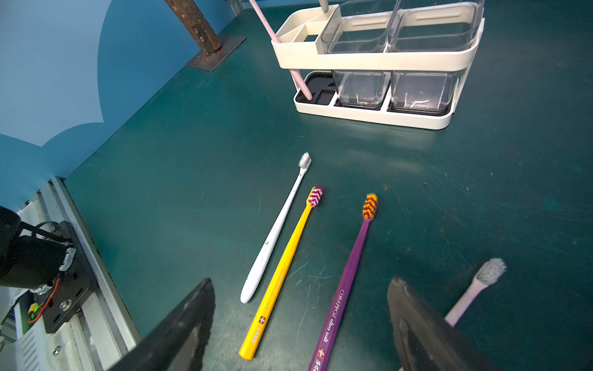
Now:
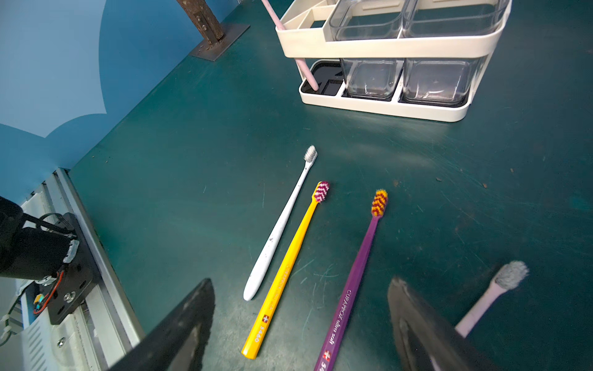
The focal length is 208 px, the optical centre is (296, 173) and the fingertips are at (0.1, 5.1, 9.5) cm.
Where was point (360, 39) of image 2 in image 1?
[350, 52]
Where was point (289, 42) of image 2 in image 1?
[284, 54]
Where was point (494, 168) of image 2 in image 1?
[476, 172]
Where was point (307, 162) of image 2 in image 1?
[302, 168]
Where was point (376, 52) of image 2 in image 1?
[365, 64]
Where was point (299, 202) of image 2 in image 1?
[294, 206]
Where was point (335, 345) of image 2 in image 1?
[329, 343]
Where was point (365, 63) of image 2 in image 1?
[356, 74]
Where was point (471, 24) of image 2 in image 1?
[449, 41]
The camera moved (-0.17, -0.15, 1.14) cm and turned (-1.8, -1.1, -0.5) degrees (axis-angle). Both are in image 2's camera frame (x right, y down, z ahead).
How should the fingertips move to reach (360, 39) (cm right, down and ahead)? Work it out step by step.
Match in image 1: (350, 52)
Lens distortion: small
Corrected for the turn = (350, 52) rotated by (1.8, 1.1, 0.5) degrees = (356, 43)
Parallax in x = 356 - 360 = -4 px, too small to triangulate
Depth by eye ≈ 22.7 cm
Right of the camera ≈ 6.9 cm
Down from the camera ≈ -13.6 cm
From the fingertips = (right, down, depth) - fingertips = (6.9, -13.6, 22.7) - (0.1, 5.1, 9.5) = (6.8, -18.7, 13.2) cm
Is that point where the fingertips would close? no
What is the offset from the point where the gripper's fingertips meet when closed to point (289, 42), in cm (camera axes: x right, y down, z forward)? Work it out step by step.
Match in image 1: (284, 54)
Lens distortion: small
Corrected for the turn = (284, 54) rotated by (1.8, 1.1, 0.5) degrees = (289, 45)
Parallax in y = 45 - 42 = 3 px, too small to triangulate
Depth by eye ≈ 25.8 cm
Right of the camera ≈ -1.0 cm
Down from the camera ≈ -15.1 cm
From the fingertips = (right, down, depth) - fingertips = (-1.0, -15.1, 25.8) - (0.1, 5.1, 9.5) = (-1.1, -20.2, 16.3) cm
Is that point where the fingertips would close? no
